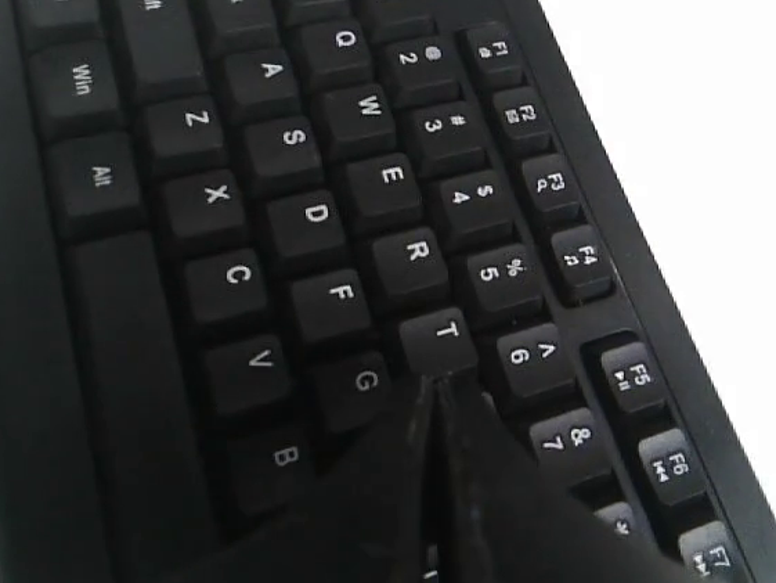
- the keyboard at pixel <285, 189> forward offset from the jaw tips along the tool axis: 4.6 cm
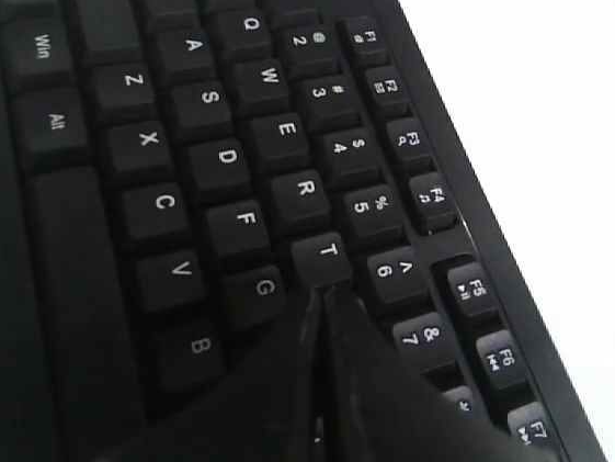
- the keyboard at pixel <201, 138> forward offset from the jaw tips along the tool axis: 4.7 cm
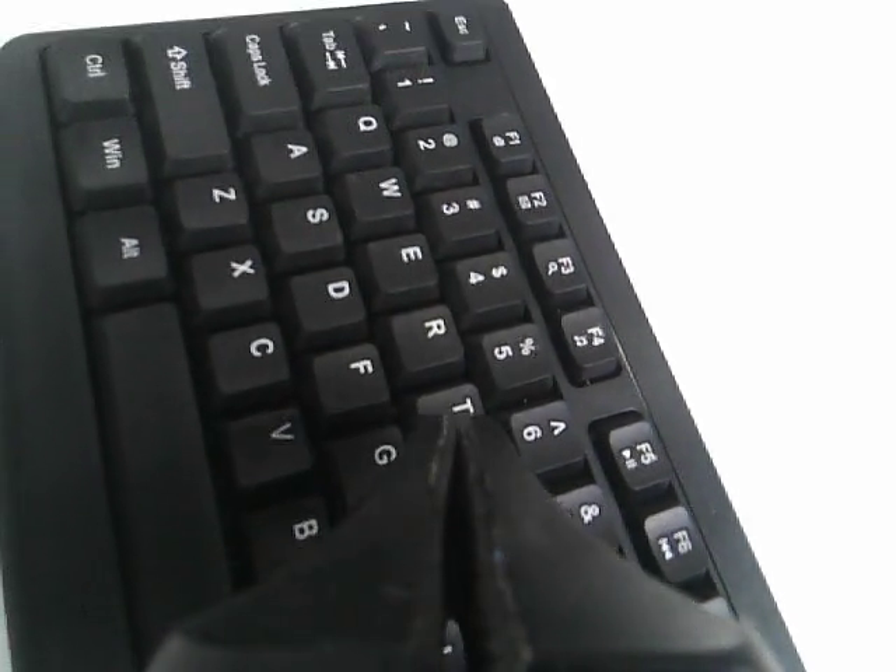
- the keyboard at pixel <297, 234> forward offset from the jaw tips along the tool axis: 5.3 cm
